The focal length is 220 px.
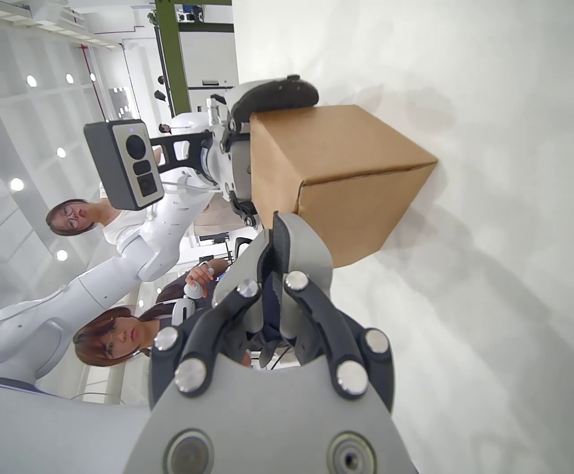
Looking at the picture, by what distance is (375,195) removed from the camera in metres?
0.113

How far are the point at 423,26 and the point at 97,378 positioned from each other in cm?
538.9

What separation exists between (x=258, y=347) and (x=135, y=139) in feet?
2.657

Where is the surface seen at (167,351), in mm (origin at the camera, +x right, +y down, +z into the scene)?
(-35, 38, 64)

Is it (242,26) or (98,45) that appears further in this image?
(98,45)

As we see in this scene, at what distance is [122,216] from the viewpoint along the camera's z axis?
1011mm

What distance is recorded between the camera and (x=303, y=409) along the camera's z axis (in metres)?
0.051

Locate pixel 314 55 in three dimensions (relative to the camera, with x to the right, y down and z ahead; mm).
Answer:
(32, -164, 193)

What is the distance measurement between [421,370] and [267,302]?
61.9 centimetres

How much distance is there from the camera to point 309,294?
7.8 centimetres

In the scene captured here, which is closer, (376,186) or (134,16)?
(376,186)

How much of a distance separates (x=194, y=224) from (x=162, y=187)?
97.2cm

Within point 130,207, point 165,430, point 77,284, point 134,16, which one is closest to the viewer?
point 165,430

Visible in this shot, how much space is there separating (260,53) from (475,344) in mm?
415

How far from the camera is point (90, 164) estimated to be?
17.913 ft

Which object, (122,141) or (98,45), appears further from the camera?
(98,45)

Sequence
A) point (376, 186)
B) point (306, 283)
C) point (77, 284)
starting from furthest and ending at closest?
point (77, 284), point (376, 186), point (306, 283)

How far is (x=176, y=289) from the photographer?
0.872 metres

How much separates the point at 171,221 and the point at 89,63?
827.6 cm

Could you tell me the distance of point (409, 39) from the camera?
0.107 metres

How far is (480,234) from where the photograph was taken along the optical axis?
0.319 ft

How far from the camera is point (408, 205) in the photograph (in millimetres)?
133

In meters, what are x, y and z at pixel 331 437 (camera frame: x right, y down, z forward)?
(0.012, 0.048, 0.045)
